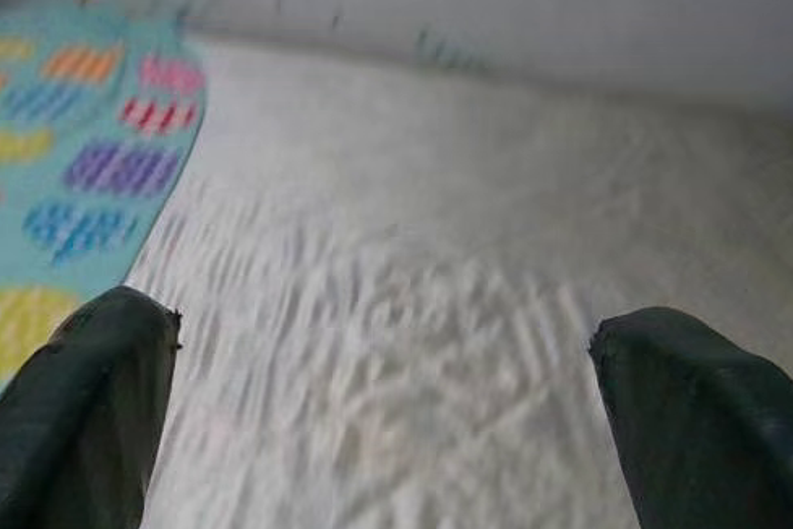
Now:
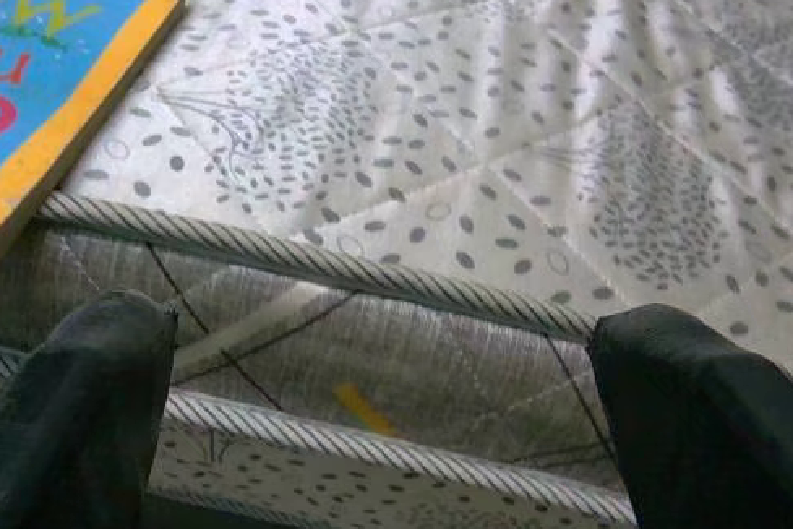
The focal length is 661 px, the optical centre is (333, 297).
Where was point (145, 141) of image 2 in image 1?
out of view
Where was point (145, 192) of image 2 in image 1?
out of view
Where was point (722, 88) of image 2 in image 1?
out of view
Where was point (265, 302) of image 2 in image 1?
out of view
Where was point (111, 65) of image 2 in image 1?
out of view
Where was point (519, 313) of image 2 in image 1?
out of view
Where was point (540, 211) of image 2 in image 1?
out of view
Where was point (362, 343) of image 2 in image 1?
out of view
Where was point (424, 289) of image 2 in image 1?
out of view
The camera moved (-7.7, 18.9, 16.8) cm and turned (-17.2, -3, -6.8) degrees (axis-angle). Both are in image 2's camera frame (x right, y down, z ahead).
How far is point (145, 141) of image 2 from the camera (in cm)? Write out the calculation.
Same point in image 1: out of view, so can't triangulate
Estimated depth ≈ 24.8 cm
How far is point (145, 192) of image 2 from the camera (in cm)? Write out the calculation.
Same point in image 1: out of view, so can't triangulate
Estimated depth ≈ 23.5 cm
